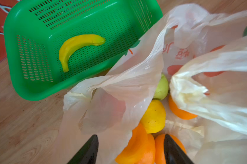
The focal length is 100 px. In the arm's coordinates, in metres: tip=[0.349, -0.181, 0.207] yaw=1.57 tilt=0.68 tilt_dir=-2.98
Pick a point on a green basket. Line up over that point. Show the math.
Green basket: at (32, 91)
Where the gripper would land: (138, 117)
Error right in the image ≈ -0.245 m
Error up in the image ≈ 0.064 m
Image right, in the arm's axes = (cos(yaw), sin(yaw)) = (cos(1.57), sin(1.57)) = (0.001, 1.000)
Image up, in the arm's axes = (-sin(yaw), cos(yaw)) = (-1.000, 0.001)
Move = error right × image right + error up × image up = -0.245 × (0.001, 1.000) + 0.064 × (-1.000, 0.001) = (-0.064, -0.245) m
Target = tip + move = (0.349, -0.181) + (-0.064, -0.245) = (0.285, -0.426) m
Length of the move = √((-0.064)² + (-0.245)²) = 0.253 m
Lined up before moving (within 0.02 m)? 0.253 ≥ 0.02, so no
